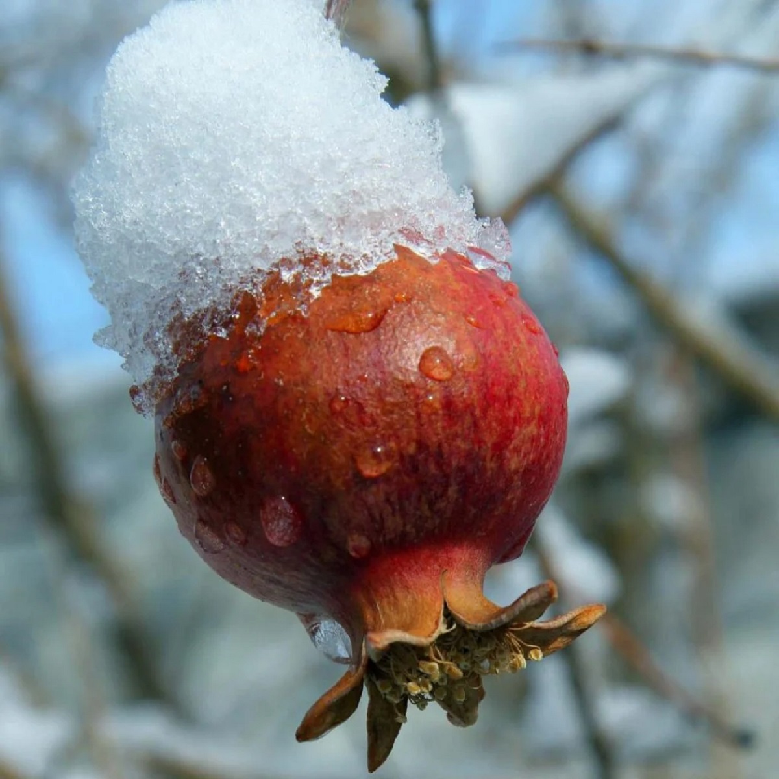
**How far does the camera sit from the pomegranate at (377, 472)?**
0.21 m

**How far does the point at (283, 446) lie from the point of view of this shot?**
0.21 m

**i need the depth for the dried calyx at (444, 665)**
0.22 m

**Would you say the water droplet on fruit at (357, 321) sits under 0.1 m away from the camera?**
nope

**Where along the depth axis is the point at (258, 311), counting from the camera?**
0.22 m

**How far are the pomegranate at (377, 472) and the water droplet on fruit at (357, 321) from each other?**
0.02 m

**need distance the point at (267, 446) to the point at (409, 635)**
0.04 m

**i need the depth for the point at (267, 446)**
0.21 m

